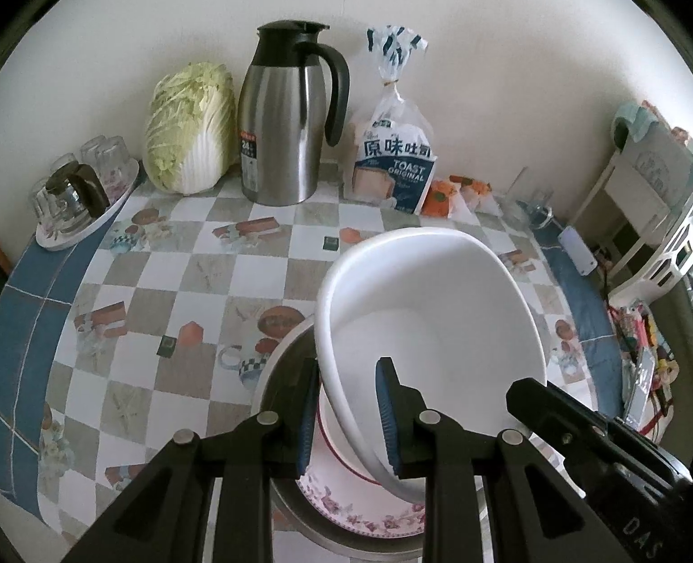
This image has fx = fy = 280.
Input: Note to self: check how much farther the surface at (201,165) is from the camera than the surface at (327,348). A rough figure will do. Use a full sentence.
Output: From the viewpoint, the surface at (201,165) is farther than the surface at (327,348) by approximately 26 cm.
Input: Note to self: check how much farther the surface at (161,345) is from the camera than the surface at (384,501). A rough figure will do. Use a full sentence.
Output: From the viewpoint, the surface at (161,345) is farther than the surface at (384,501) by approximately 8 cm.
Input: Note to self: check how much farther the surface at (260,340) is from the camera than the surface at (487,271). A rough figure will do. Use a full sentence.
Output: From the viewpoint, the surface at (260,340) is farther than the surface at (487,271) by approximately 15 cm.
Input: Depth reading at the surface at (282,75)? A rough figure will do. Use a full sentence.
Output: In camera coordinates, the surface at (282,75) has a depth of 26 cm.
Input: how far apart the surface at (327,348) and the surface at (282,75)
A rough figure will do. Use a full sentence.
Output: The real-world distance between the surface at (327,348) and the surface at (282,75) is approximately 34 cm.
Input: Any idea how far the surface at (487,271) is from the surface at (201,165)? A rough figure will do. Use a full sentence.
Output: The straight-line distance between the surface at (487,271) and the surface at (201,165) is 39 cm.
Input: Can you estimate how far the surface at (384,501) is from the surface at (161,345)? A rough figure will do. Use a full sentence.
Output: The distance of the surface at (161,345) from the surface at (384,501) is about 27 cm.
